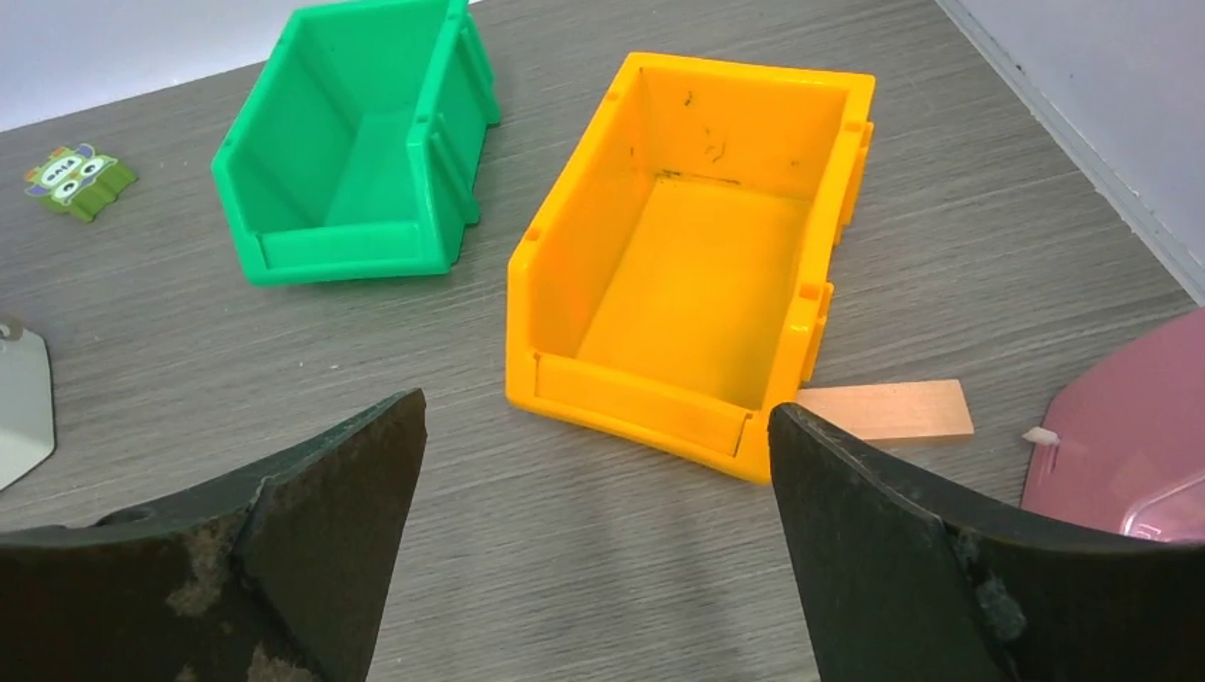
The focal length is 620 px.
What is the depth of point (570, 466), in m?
0.284
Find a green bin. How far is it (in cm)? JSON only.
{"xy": [355, 157], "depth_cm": 42.1}
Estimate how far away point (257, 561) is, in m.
0.079
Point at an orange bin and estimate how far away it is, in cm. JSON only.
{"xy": [696, 256], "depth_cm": 33.0}
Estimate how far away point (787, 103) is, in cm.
28.9
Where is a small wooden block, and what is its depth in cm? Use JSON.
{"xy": [890, 409], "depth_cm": 26.1}
